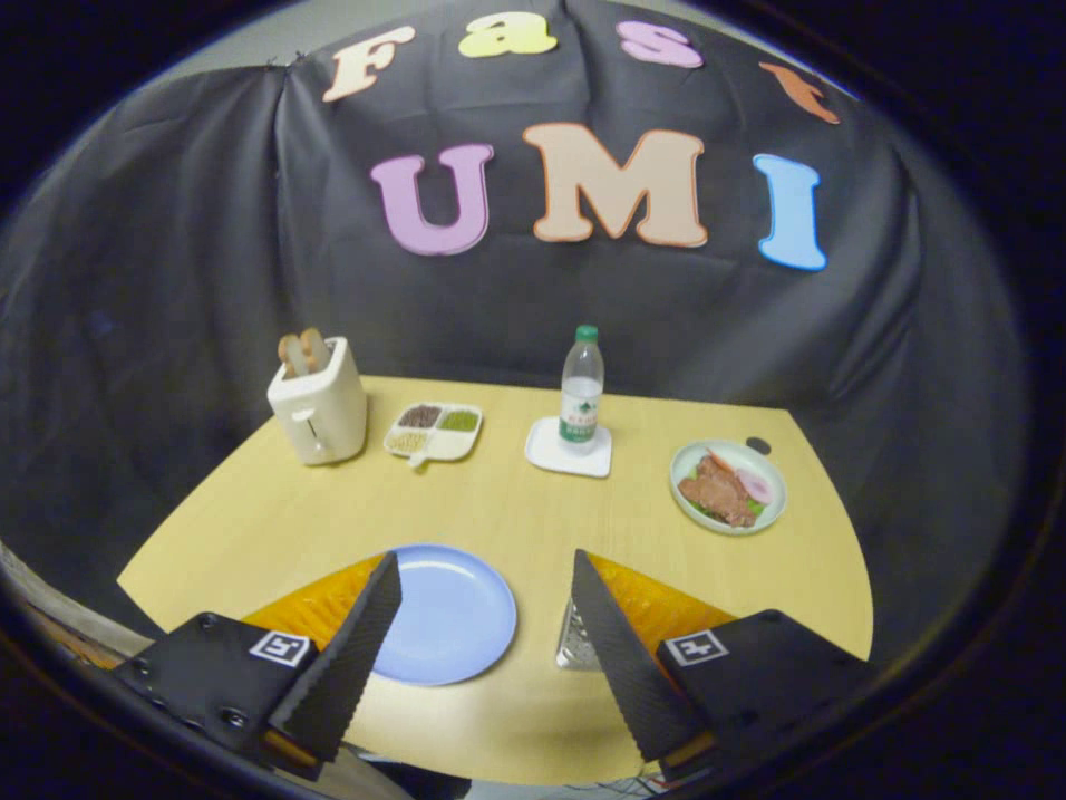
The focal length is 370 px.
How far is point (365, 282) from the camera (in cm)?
77.5
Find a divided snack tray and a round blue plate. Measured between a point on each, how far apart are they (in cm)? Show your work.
Divided snack tray: at (433, 431), depth ~ 63.1 cm
Round blue plate: at (452, 614), depth ~ 34.8 cm
Gap across the image ~ 23.1 cm
Depth gap = 63.1 - 34.8 = 28.3 cm
Straight-line distance = sqrt(gap across the image**2 + depth gap**2) = sqrt(23.1**2 + 28.3**2) = 36.5 cm
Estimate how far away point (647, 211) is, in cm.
52.9
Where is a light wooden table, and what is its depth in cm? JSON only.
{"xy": [502, 513], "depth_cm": 48.8}
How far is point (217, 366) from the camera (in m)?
0.771
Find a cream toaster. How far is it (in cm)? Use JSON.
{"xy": [320, 407], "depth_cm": 52.0}
